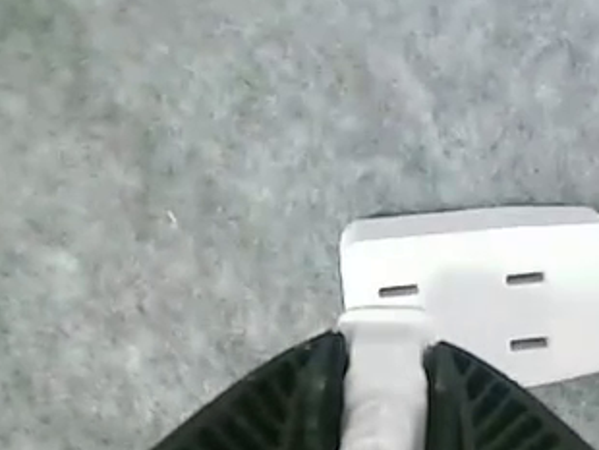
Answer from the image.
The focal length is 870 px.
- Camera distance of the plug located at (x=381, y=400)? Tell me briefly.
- Approximately 4.6 in.
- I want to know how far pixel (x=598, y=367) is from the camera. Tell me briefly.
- 5.9 in or so.
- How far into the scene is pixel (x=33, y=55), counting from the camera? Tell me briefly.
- 6.6 in.
